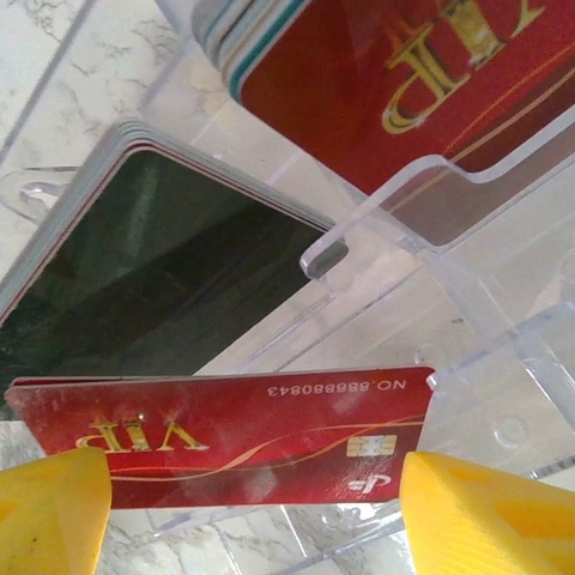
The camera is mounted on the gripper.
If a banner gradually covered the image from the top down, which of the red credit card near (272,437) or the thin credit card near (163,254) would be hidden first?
the thin credit card
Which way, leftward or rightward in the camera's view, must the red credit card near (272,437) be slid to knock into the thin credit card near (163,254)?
leftward
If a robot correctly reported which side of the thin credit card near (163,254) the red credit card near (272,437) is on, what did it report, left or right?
right
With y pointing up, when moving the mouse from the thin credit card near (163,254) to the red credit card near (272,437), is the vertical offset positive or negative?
negative
